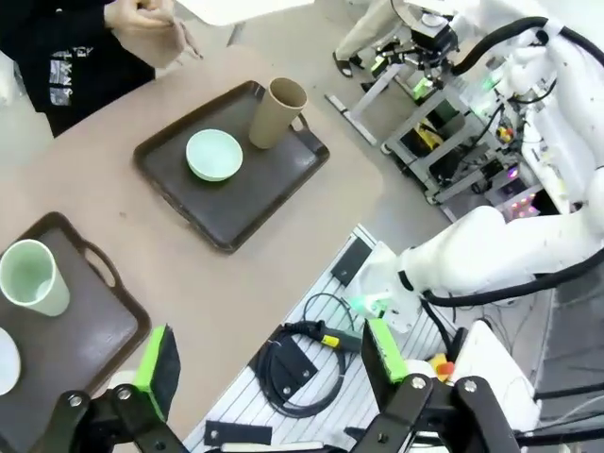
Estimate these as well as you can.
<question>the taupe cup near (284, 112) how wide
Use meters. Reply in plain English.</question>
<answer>From the image, the width of the taupe cup near (284, 112) is estimated at 0.074 m.</answer>
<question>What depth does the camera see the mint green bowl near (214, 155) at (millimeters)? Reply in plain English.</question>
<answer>From the viewpoint of this photo, the mint green bowl near (214, 155) is 659 mm away.</answer>
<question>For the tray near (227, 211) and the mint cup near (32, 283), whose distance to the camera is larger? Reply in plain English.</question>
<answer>Depth comparison of the tray near (227, 211) and the mint cup near (32, 283): the farther is the tray.</answer>
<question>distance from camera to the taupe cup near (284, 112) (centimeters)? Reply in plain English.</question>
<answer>Seen from the camera, the taupe cup near (284, 112) lies at a depth of 64.8 cm.</answer>
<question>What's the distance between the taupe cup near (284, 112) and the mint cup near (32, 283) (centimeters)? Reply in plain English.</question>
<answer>The actual distance between the taupe cup near (284, 112) and the mint cup near (32, 283) is close to 55.9 cm.</answer>
